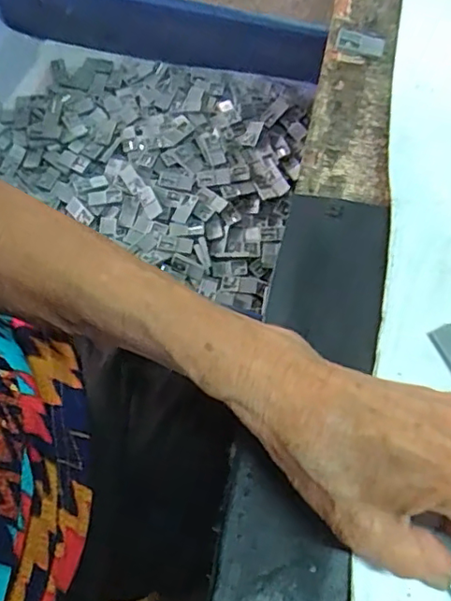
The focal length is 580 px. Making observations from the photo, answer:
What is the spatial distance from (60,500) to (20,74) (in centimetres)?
44.7

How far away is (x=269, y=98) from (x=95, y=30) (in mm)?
190

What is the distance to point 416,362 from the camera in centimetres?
26.5

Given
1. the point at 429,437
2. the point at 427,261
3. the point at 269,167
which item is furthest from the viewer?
the point at 269,167

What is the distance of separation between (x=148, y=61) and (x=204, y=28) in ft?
0.249

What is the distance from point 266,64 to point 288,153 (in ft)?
0.294

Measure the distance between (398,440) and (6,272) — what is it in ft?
0.582

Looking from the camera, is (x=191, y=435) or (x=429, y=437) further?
(x=191, y=435)

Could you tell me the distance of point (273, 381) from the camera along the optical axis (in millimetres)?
209

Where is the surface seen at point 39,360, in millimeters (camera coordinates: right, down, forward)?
(-110, 36, 344)

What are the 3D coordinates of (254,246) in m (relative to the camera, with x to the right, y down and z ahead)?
(0.025, -0.044, 0.478)

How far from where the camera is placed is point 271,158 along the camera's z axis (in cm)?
51.0

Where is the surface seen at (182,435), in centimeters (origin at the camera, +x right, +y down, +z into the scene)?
(-2.4, 7.7, 32.4)

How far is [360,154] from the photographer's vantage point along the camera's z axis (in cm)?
31.7

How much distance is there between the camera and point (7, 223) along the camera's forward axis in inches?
10.07

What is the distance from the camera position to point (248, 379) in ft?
0.688

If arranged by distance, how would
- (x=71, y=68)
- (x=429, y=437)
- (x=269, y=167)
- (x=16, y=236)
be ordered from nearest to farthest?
1. (x=429, y=437)
2. (x=16, y=236)
3. (x=269, y=167)
4. (x=71, y=68)

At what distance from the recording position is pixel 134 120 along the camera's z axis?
543mm

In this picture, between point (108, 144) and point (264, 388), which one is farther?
point (108, 144)

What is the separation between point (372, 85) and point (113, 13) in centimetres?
32.8

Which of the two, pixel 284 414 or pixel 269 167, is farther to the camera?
pixel 269 167

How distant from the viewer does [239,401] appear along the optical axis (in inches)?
8.25

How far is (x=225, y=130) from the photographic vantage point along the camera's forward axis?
53.0 centimetres
